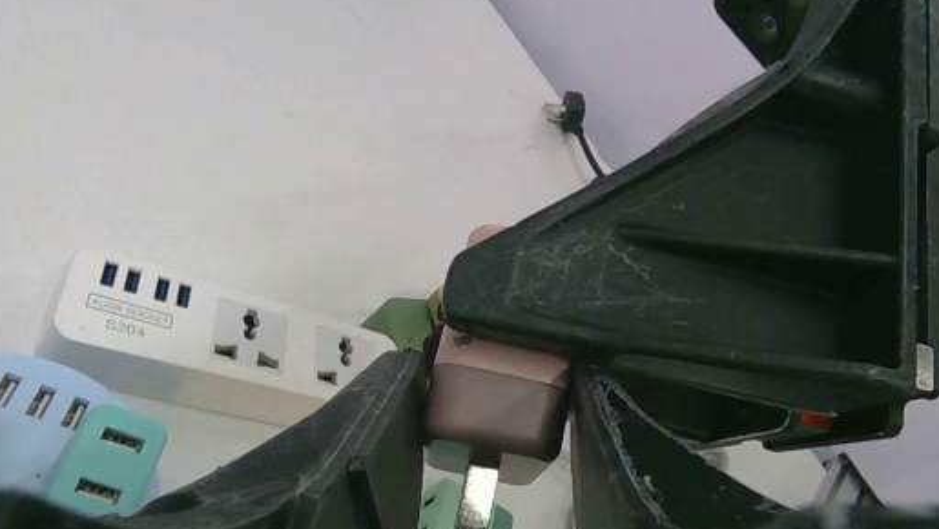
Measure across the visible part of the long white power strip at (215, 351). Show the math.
Actual size: about 5.6 cm
Edges: (198, 407), (234, 290)
Apparent size = sqrt((234 - 198)^2 + (407 - 290)^2) = 122 px
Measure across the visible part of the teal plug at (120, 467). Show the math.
Actual size: about 2.6 cm
Edges: (67, 447), (150, 479)
Apparent size = sqrt((150 - 67)^2 + (479 - 447)^2) = 89 px
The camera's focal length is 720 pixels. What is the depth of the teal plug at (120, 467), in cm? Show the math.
Distance from the camera = focal length * actual size / apparent size = 720 * 2.6 / 89 = 21.0 cm
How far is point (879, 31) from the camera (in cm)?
14.6
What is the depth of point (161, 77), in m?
0.42
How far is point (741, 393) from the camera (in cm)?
14.0
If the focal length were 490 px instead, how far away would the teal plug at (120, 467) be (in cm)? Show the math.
Distance from the camera = focal length * actual size / apparent size = 490 * 2.6 / 89 = 14.3 cm
